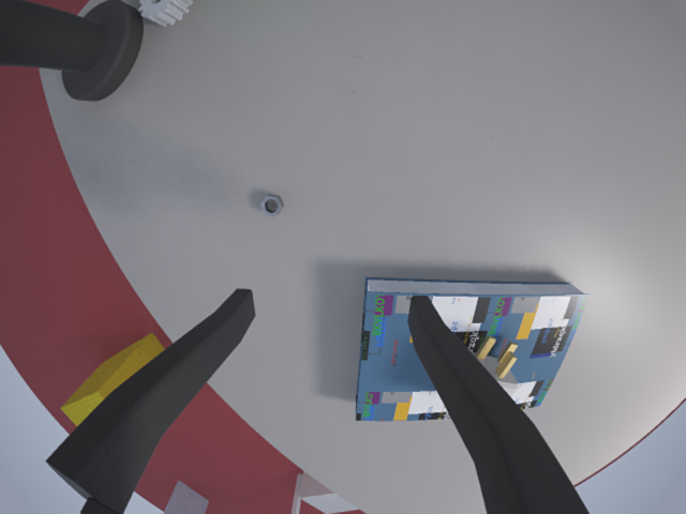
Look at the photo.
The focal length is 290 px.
Q1. Farther one, pixel (450, 481) or the gear near (164, 10)?
A1. pixel (450, 481)

Q2. Distance, the nut near (267, 209) to pixel (634, 256)?
A2. 13.3 in

Q3. Tell me which of the book near (473, 319) and pixel (65, 172) is more distant from the lens.
A3. pixel (65, 172)

